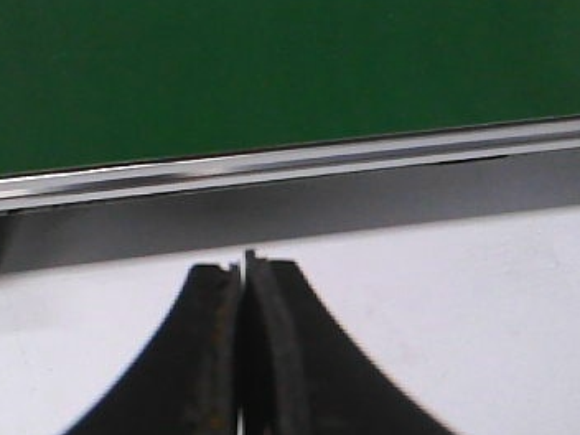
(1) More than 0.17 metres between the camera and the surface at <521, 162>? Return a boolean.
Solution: True
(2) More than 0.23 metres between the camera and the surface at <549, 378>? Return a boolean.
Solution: True
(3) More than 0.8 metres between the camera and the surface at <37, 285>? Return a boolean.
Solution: False
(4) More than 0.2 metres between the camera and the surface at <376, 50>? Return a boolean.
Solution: True
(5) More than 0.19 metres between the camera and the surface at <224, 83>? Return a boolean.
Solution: True
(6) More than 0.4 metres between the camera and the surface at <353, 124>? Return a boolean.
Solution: False
